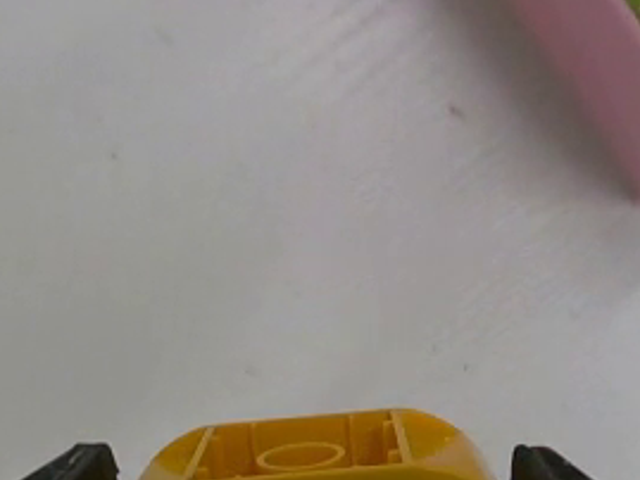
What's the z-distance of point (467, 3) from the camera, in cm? Looks like 25.5cm.
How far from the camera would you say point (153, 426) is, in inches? Around 10.2in.
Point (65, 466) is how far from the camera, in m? Maybe 0.131m.
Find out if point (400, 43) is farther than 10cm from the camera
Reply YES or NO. YES
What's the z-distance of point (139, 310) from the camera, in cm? That's 25.9cm.
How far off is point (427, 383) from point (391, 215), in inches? About 1.9in, straight-line.
